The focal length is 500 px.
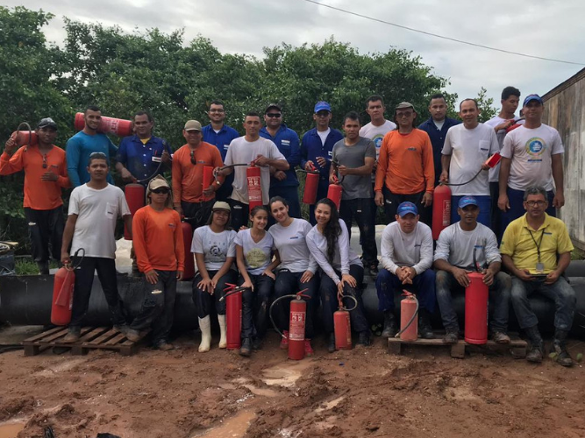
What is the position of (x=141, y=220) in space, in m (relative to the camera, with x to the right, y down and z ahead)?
(-1.66, 0.01, 5.60)

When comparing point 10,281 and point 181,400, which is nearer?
point 181,400

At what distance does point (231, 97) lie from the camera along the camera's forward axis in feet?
61.8

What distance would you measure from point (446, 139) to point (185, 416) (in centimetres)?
410

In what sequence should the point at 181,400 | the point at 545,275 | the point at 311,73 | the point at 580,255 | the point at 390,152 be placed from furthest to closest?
the point at 311,73
the point at 580,255
the point at 390,152
the point at 545,275
the point at 181,400

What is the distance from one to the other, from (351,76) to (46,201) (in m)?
11.6

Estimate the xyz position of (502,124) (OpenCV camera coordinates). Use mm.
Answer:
(2557, -1151, 6008)

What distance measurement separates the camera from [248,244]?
18.9 feet

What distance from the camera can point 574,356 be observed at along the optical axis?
16.1ft

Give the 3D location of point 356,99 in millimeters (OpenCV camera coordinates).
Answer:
(1944, -3630, 15123)

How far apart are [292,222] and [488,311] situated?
7.71ft

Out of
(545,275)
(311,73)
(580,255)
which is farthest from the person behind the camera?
(311,73)

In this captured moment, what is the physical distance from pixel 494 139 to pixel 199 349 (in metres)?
4.08

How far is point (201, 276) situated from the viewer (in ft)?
18.9

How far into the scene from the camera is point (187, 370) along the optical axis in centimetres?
492

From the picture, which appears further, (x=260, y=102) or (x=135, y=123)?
(x=260, y=102)

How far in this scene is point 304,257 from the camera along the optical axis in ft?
18.8

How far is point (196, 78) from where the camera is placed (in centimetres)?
1929

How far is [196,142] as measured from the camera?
6283 millimetres

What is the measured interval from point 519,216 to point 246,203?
10.8ft

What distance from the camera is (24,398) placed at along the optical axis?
14.5ft

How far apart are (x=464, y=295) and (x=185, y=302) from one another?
3183mm

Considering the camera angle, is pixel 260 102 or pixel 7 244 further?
pixel 260 102
